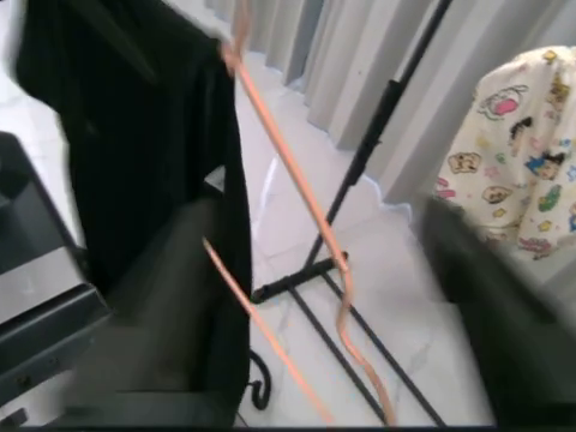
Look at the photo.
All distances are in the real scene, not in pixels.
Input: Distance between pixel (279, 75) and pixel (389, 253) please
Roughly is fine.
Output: 119 centimetres
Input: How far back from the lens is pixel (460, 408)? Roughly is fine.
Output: 114 centimetres
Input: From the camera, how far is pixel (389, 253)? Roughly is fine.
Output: 146 centimetres
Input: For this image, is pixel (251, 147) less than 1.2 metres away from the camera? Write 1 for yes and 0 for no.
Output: 0
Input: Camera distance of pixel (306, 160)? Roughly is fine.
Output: 170 centimetres
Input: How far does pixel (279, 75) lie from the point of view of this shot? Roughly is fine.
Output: 209 centimetres
